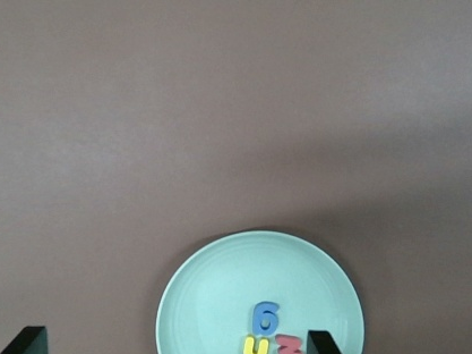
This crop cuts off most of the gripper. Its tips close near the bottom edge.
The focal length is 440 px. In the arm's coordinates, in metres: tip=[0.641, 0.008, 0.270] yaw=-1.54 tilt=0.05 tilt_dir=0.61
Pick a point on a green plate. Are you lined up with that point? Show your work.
Green plate: at (246, 269)
Where the gripper would land: (203, 235)
Offset right in the picture ≈ 0.041 m
Offset up in the picture ≈ -0.034 m
Picture right, in the arm's axes = (cos(yaw), sin(yaw)) = (cos(-1.54), sin(-1.54)) = (0.031, -1.000)
Picture up, in the arm's axes = (-sin(yaw), cos(yaw)) = (1.000, 0.031)
Move = offset right · picture right + offset up · picture up = 0.041 · (0.031, -1.000) + (-0.034) · (1.000, 0.031) = (-0.033, -0.042) m
New position = tip + move = (0.641, 0.008) + (-0.033, -0.042) = (0.608, -0.034) m
Distance to move = √((-0.033)² + (-0.042)²) = 0.053 m
Lined up (within 0.02 m)? 0.053 ≥ 0.02, so no
